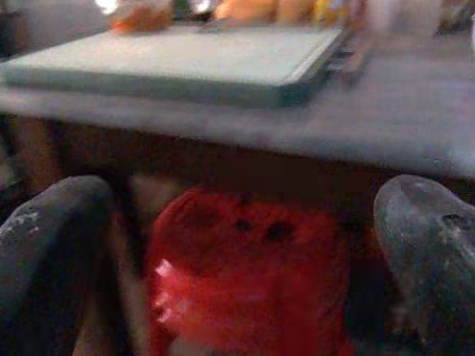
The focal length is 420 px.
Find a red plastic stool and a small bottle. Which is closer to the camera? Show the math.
Red plastic stool: at (251, 277), depth ≈ 53.7 cm
Small bottle: at (332, 10), depth ≈ 59.6 cm
Comparison: 53.7 < 59.6
Answer: red plastic stool
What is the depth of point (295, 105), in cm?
36.7
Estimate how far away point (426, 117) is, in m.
0.335
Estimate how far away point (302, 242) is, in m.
0.576
